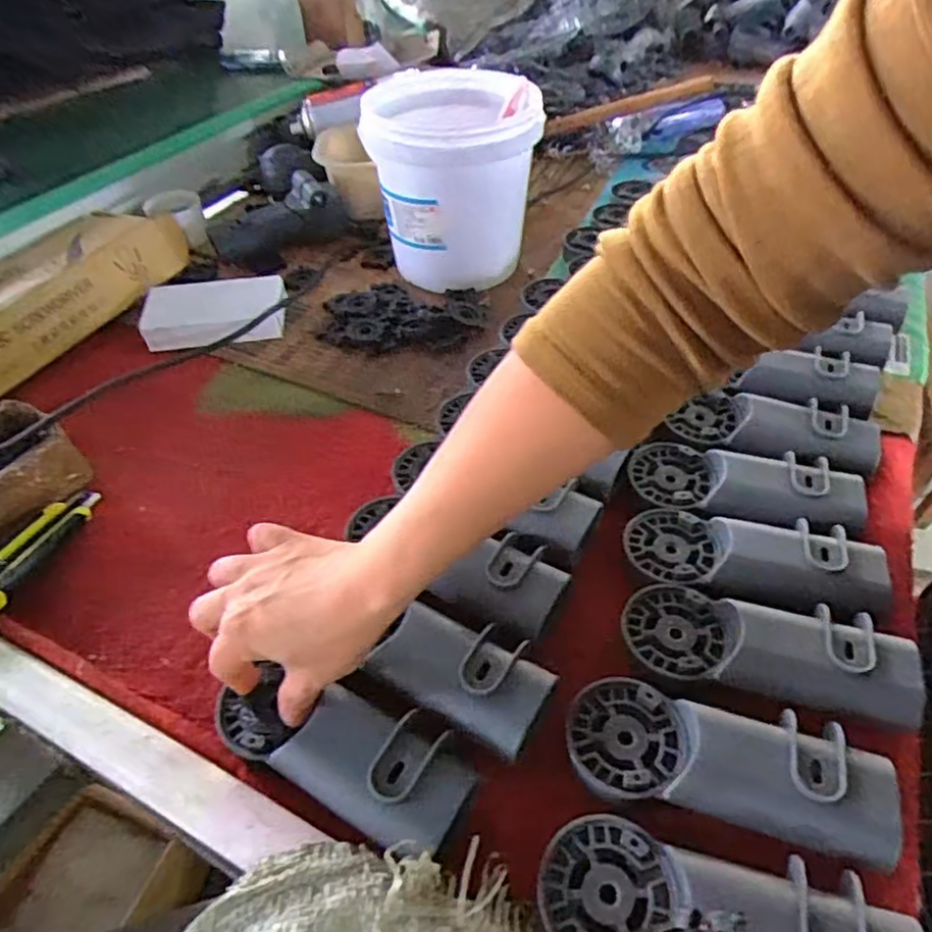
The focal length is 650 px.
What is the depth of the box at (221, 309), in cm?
66.6
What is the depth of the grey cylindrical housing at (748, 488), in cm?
48.7
